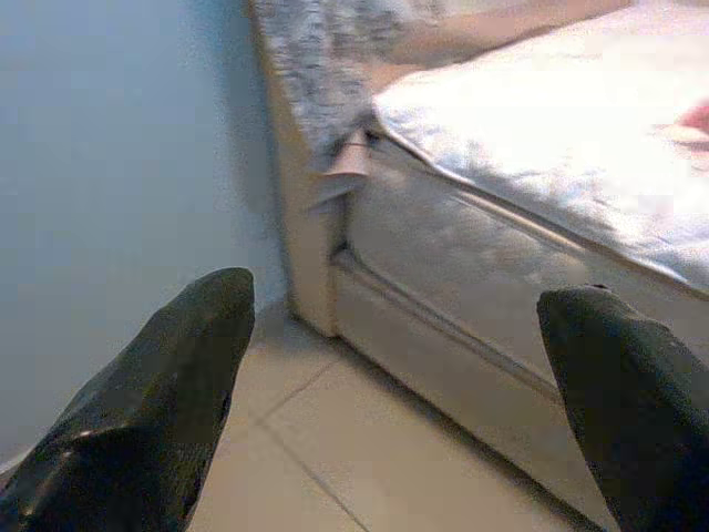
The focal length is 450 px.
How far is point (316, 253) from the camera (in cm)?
87.0
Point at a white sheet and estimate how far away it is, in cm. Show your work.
Position in the image: (545, 122)
Edge pixels: (408, 146), (676, 146)
Size in pixels = 676 − 408 = 268 px
Actual size ≈ 32.0 cm
Distance from the camera = focal length × actual size / size in pixels = 450 × 32.0 / 268 = 53.7 cm
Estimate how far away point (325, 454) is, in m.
0.838
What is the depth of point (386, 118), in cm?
65.4
